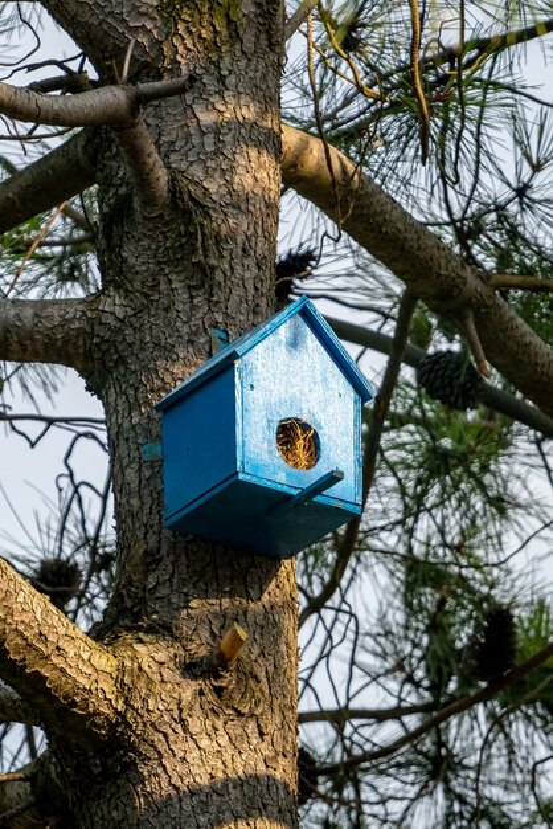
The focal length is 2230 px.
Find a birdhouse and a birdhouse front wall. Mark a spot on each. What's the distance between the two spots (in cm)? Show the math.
Birdhouse: pixel (267, 437), depth ≈ 219.3 cm
Birdhouse front wall: pixel (303, 400), depth ≈ 227.2 cm
Gap in the image plane ≈ 5.2 cm
Depth gap = 227.2 - 219.3 = 7.9 cm
Total distance = √(gap in the image plane² + depth gap²) = √(5.2² + 7.9²) = 9.5 cm
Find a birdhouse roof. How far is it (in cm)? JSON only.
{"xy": [267, 331], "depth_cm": 223.4}
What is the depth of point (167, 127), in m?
2.419
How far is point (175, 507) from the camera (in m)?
2.175
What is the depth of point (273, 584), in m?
2.219
